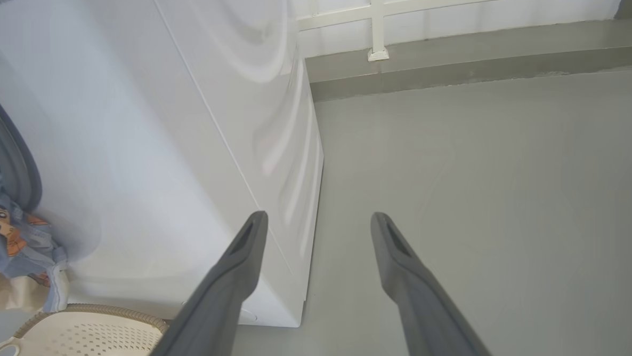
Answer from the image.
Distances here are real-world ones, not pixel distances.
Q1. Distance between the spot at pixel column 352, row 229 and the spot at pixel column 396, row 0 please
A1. 51.8 centimeters.

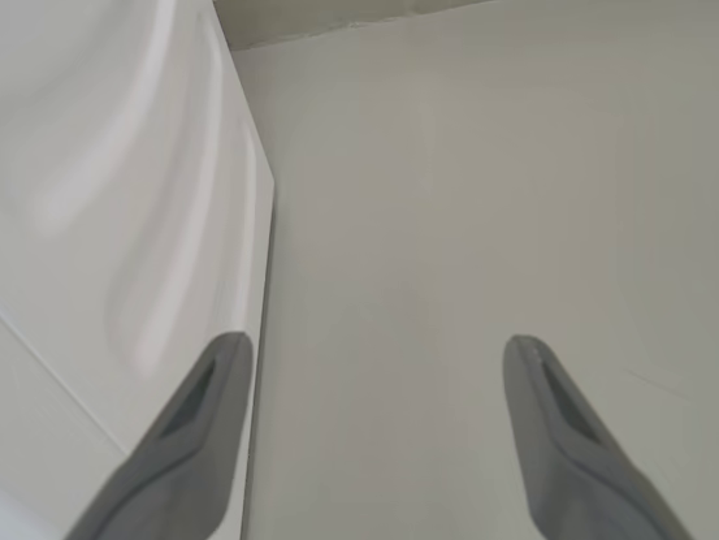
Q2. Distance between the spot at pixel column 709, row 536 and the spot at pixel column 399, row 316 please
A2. 19.9 centimeters.

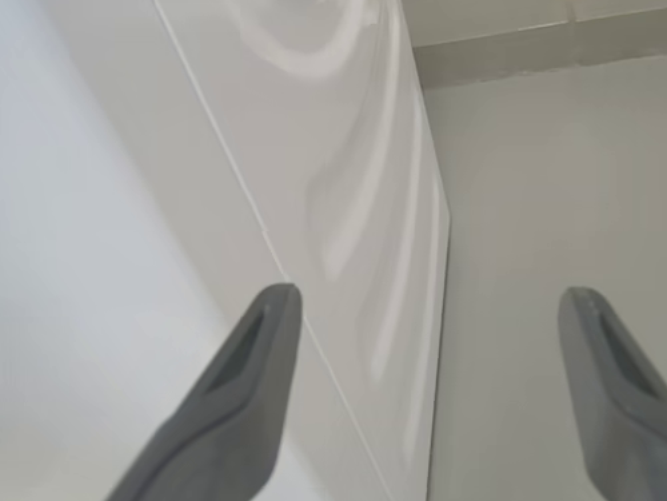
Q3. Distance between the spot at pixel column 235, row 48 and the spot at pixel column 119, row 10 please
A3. 5.5 centimeters.

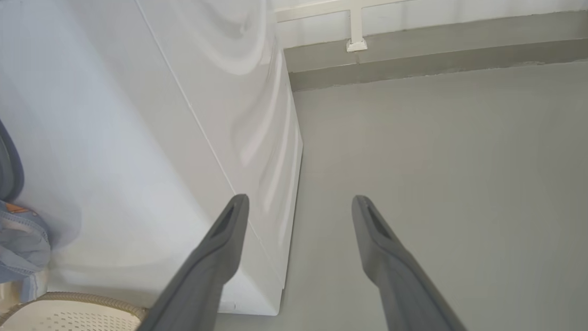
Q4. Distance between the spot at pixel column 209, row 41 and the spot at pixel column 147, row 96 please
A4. 8.2 centimeters.

